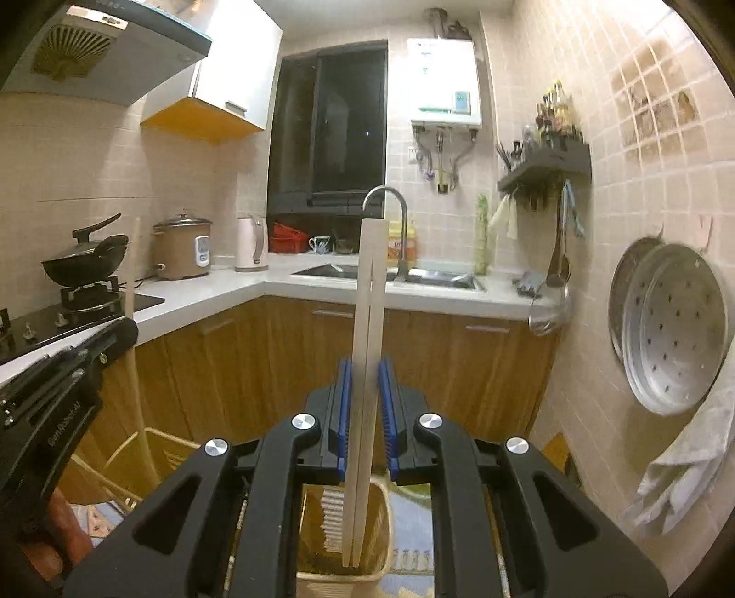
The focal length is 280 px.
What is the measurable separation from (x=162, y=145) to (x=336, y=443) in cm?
143.8

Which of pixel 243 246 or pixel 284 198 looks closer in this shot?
pixel 243 246

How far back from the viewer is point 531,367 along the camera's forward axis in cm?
81.2

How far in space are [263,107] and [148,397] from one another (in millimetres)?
1307

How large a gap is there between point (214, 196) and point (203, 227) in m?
0.443

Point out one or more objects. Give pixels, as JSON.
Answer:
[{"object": "utensil holder", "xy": [381, 529]}]

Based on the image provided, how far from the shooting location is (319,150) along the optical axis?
144.4 centimetres

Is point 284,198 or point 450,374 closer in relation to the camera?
point 450,374

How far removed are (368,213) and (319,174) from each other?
1.257ft

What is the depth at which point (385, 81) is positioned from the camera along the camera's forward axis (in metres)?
1.204

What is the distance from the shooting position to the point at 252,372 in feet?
3.112

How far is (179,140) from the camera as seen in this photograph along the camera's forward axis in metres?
0.976

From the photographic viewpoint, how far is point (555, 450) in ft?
1.942

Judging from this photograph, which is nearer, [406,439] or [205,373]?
[406,439]

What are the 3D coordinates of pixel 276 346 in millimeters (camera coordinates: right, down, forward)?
(-337, 174, 1017)

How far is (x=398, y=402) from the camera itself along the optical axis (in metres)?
0.089

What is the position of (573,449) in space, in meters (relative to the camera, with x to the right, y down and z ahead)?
(0.559, 0.402, 0.530)

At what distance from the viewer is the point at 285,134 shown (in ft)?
4.828
